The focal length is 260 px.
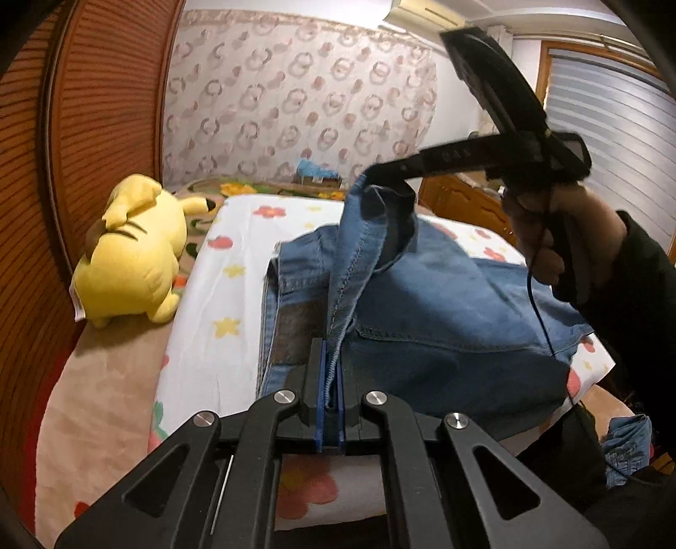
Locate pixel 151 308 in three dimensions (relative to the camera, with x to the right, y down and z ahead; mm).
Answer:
(-331, 46, 396)

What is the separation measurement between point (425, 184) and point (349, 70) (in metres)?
1.251

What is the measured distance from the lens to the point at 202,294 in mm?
225

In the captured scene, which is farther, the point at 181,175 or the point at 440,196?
the point at 440,196

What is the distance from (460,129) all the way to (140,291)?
2677mm

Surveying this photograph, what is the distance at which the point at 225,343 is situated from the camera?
188 millimetres

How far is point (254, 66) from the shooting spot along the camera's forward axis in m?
1.353

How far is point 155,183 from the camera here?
458mm

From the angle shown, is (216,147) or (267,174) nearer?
(216,147)

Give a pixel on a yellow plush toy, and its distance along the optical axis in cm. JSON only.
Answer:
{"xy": [130, 249], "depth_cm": 35.1}

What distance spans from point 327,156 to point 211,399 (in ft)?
6.956

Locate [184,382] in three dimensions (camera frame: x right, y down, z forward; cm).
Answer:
(-10.2, 6.9, 15.1)

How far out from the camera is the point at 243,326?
0.208m

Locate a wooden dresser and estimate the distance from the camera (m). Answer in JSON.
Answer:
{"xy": [460, 203], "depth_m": 1.802}

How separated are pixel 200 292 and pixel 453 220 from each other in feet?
6.810

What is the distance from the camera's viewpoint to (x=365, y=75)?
1.578m

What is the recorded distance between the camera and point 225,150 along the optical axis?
5.591ft

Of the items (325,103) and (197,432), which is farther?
(325,103)

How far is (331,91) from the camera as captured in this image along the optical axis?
5.336 ft

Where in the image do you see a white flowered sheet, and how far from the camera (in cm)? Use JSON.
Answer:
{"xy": [219, 304], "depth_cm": 22.1}
